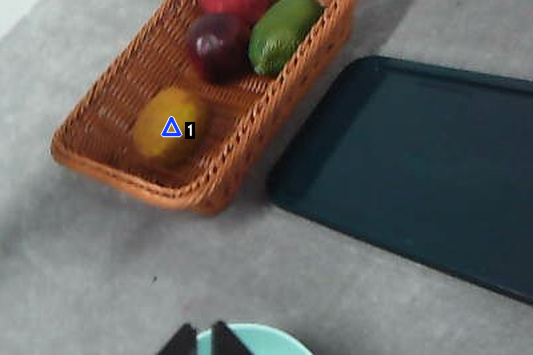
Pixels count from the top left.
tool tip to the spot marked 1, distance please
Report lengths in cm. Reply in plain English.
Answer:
It's 38.5 cm.
